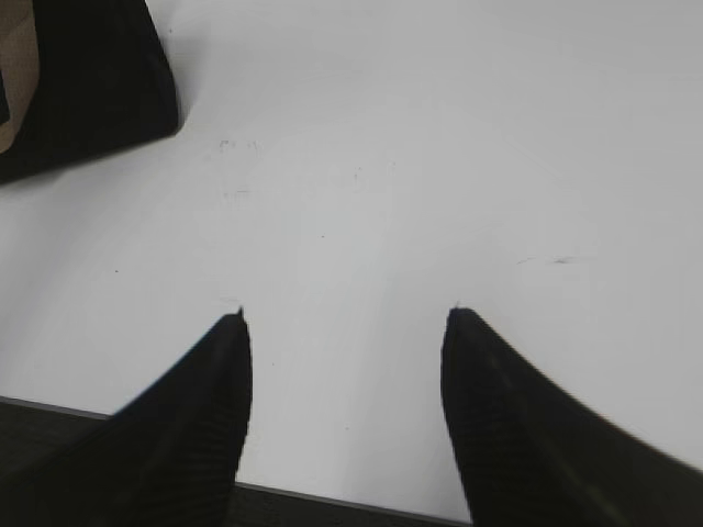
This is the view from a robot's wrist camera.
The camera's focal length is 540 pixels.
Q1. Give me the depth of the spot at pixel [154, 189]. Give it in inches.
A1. roughly 17.3 inches

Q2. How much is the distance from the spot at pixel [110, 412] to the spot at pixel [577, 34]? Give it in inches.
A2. roughly 20.7 inches

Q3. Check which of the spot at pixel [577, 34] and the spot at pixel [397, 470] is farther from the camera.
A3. the spot at pixel [577, 34]

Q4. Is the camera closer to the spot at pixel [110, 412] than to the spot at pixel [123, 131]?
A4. yes

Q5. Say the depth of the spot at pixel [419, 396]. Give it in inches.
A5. roughly 13.2 inches

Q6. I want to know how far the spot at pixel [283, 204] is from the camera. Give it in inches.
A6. roughly 16.8 inches

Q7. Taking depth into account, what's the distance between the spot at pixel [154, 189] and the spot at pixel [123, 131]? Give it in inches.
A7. roughly 2.2 inches

